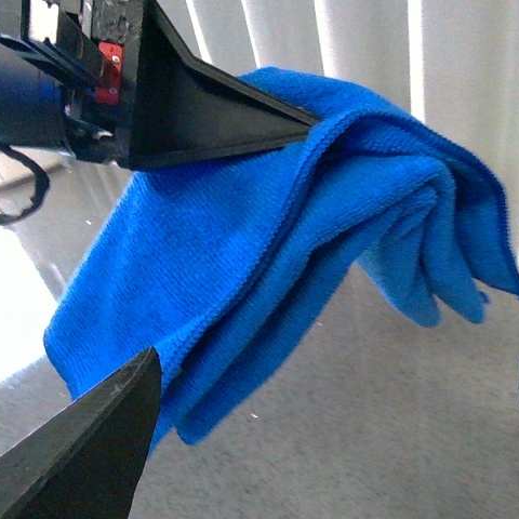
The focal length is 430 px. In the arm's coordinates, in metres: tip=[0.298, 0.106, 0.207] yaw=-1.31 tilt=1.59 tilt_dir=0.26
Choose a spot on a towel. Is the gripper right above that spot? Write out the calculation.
Towel: pixel (217, 258)
Going straight down, the gripper lands: below the picture
Gap right in the picture ≈ -0.041 m
Gap up in the picture ≈ 0.071 m
Picture right, in the arm's axes = (cos(yaw), sin(yaw)) = (cos(-1.31), sin(-1.31)) = (0.258, -0.966)
Picture up, in the arm's axes = (-sin(yaw), cos(yaw)) = (0.966, 0.258)
Move = gap right × picture right + gap up × picture up = -0.041 × (0.258, -0.966) + 0.071 × (0.966, 0.258) = (0.058, 0.058) m
New position = tip + move = (0.298, 0.106) + (0.058, 0.058) = (0.356, 0.164) m
Distance to move = √(0.058² + 0.058²) = 0.082 m
Lined up (within 0.02 m)? 0.082 ≥ 0.02, so no
